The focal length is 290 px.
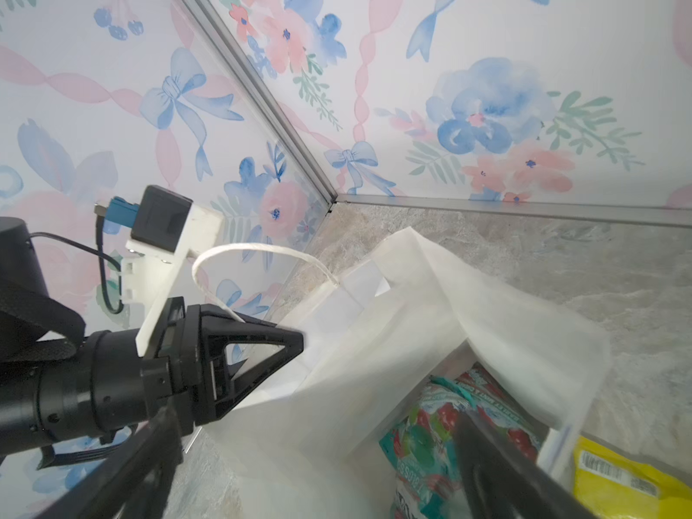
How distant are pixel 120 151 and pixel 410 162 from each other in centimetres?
50.2

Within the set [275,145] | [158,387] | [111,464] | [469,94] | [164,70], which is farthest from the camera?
[275,145]

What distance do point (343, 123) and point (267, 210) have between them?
24.8cm

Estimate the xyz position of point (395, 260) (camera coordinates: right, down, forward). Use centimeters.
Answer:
(3.6, 0.1, 22.9)

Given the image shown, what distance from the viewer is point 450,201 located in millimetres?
561

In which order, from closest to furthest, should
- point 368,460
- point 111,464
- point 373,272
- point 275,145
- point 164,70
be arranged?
point 111,464
point 373,272
point 368,460
point 164,70
point 275,145

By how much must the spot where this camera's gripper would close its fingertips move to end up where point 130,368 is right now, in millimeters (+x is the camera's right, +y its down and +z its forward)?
(-119, 11, 69)

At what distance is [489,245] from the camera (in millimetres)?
475

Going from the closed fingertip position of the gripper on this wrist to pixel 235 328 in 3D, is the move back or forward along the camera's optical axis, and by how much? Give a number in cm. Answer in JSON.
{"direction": "forward", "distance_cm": 10.2}

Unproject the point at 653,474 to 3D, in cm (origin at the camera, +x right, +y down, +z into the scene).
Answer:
(25.8, 17.0, 27.4)

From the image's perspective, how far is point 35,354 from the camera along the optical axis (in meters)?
0.146

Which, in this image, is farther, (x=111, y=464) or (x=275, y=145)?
(x=275, y=145)

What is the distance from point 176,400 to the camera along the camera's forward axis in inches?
6.07

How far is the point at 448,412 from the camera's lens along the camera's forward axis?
0.890 ft

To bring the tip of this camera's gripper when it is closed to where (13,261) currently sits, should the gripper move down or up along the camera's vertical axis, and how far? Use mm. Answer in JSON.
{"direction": "up", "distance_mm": 50}

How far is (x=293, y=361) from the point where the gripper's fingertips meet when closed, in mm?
148

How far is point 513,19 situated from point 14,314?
0.476 metres

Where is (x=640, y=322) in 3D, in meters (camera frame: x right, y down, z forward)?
(0.313, 0.063, 0.345)

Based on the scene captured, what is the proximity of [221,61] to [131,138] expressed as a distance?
22.3cm

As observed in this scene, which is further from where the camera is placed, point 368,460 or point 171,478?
point 368,460

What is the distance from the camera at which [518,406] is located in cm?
31.0

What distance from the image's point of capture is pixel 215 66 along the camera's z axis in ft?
1.750

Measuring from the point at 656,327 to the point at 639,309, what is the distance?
2.0cm

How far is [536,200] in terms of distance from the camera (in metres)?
0.492

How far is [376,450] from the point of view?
14.80 inches

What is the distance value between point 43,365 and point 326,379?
19.7 centimetres

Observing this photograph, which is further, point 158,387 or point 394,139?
point 394,139
